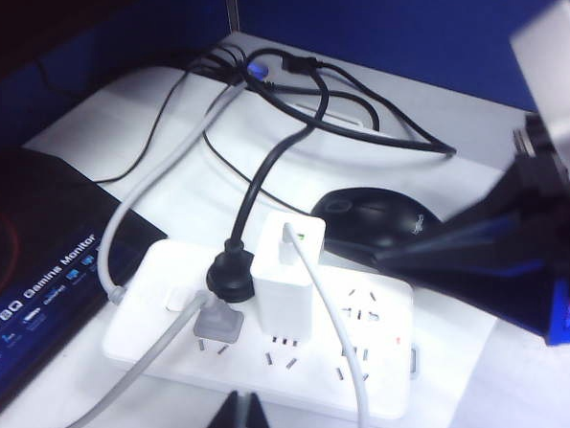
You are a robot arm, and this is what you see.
Is the spot at [512, 346] or the small white charger block at pixel [286, 292] the nearer one? Pretty sure it's the small white charger block at pixel [286, 292].
Estimate the camera's range to the flat white power strip at pixel [383, 387]. No need to be exact. I'd estimate 243 mm.
Estimate the camera's range to the spot at [538, 282]. No need to be exact. Estimated at 200 mm.
Of the two, the spot at [17, 50] and the spot at [384, 108], which one is farther back? The spot at [384, 108] sits farther back.
How far is the spot at [206, 168] from me, looking through this camera? No need to be exact. I'd say 398 mm.
What distance is the spot at [406, 77] from the camera at? No need to be exact. The spot at [406, 77] sits about 593 mm away.
